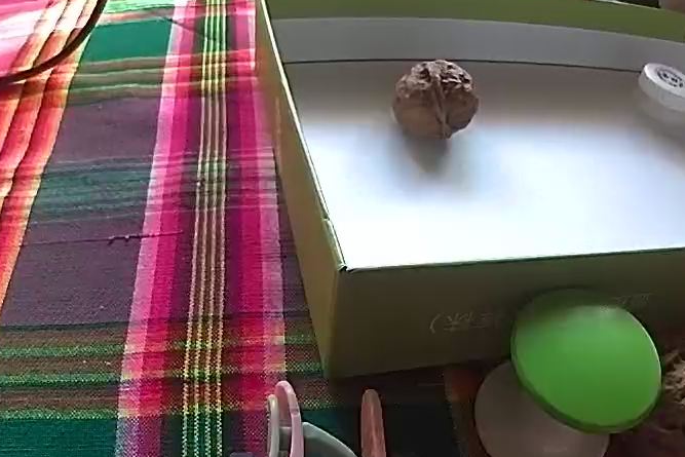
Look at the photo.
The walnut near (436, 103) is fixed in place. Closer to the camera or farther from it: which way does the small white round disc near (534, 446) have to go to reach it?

farther

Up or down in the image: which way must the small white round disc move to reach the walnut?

up

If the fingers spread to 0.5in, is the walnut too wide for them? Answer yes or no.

yes

